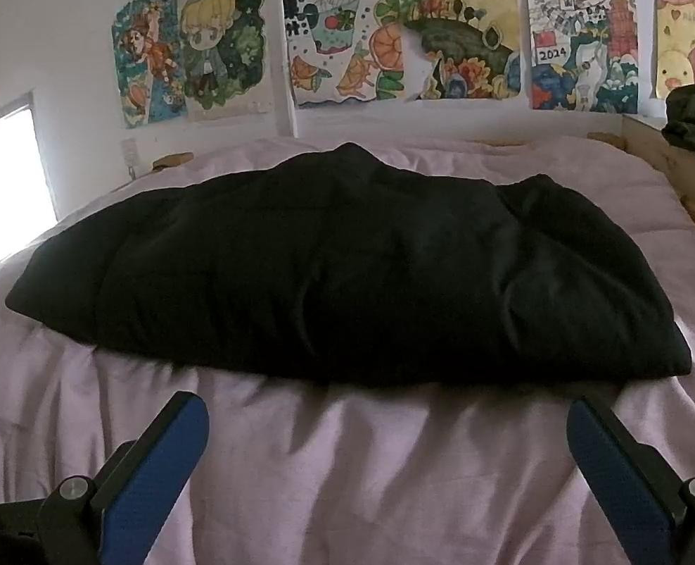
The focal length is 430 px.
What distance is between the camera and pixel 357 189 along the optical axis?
0.986ft

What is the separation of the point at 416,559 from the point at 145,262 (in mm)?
250

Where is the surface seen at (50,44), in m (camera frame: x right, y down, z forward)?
(-1.002, -0.754, 1.011)

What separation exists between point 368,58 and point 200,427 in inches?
36.39

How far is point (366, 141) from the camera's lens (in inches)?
35.75

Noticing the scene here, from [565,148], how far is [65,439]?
0.807 metres

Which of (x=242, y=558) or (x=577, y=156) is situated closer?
(x=242, y=558)

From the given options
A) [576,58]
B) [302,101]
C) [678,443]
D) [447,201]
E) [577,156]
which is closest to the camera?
[678,443]

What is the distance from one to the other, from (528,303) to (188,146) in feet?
3.513

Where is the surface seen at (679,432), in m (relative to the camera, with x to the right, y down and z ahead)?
(0.179, 0.086, 0.177)

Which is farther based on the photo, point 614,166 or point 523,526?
point 614,166

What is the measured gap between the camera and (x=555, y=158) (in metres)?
0.657

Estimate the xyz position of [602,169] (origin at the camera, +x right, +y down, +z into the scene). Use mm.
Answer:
(383, -170, 559)

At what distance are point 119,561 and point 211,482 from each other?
0.568ft

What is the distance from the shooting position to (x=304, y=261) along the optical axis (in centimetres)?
24.6

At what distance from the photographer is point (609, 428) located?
85mm

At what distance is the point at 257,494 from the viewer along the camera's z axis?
214mm

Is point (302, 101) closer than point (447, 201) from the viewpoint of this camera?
No

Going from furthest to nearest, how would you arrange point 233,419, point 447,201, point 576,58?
point 576,58 > point 447,201 > point 233,419

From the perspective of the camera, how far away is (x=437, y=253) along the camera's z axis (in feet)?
0.792

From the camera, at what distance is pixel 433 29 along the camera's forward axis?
2.637 ft

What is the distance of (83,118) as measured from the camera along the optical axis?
1.114 metres

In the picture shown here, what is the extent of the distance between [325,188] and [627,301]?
8.39 inches
